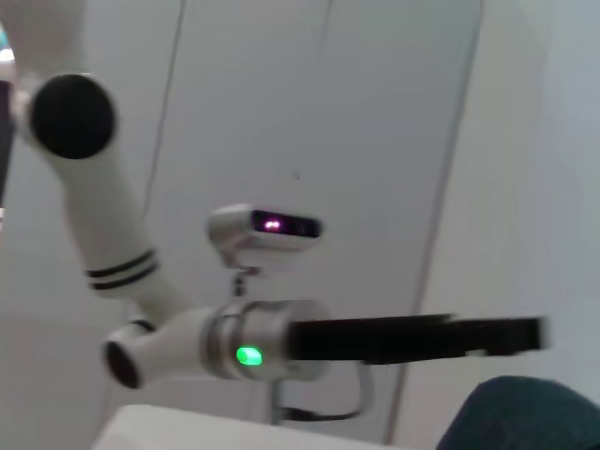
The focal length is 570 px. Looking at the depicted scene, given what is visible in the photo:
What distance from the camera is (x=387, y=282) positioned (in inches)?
54.85

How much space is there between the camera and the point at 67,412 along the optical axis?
1426 mm

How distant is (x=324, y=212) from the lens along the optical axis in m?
1.397

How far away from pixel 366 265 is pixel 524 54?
0.587 m

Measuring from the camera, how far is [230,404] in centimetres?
145.0

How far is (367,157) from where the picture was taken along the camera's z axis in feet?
4.603

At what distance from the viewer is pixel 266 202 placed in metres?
1.398

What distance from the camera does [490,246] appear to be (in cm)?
107.4

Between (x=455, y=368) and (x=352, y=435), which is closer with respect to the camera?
(x=455, y=368)

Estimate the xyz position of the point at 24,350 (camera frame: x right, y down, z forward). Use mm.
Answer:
(-700, 307, 1426)

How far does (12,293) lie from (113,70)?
610 millimetres

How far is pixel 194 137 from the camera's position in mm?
1404

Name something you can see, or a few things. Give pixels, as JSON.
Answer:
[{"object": "blue bag", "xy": [525, 417]}]

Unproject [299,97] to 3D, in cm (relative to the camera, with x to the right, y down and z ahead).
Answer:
(-1.7, -32.0, 140.7)

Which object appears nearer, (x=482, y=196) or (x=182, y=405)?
(x=482, y=196)

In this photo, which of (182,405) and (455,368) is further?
(182,405)

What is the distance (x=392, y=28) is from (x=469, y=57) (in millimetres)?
201

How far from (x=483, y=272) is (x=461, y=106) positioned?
49.2cm
